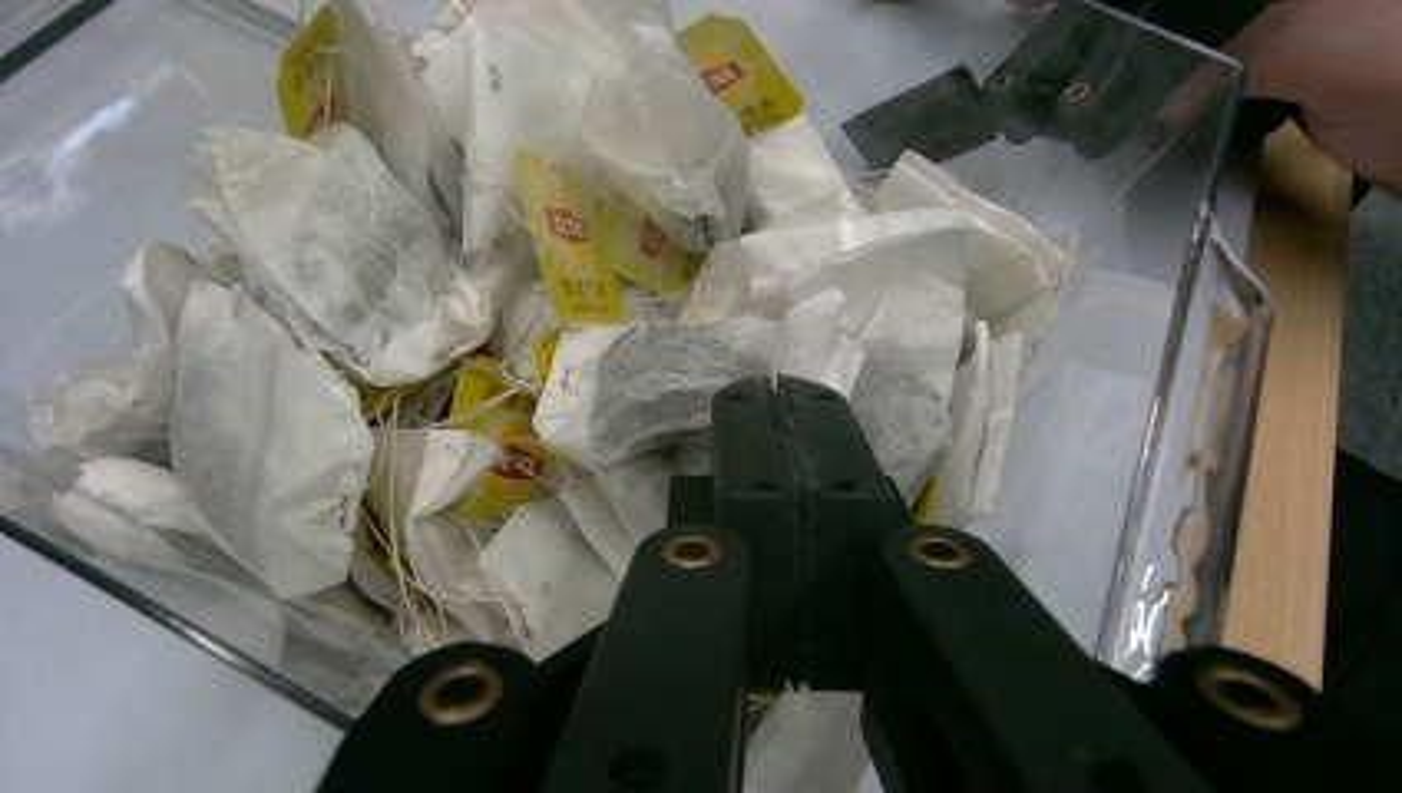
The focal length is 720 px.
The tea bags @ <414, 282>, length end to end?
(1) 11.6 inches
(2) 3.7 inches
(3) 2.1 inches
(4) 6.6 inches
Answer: (3) 2.1 inches
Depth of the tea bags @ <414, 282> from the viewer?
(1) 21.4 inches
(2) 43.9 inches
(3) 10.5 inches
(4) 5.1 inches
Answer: (4) 5.1 inches
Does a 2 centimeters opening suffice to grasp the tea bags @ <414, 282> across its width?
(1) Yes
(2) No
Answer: (2) No
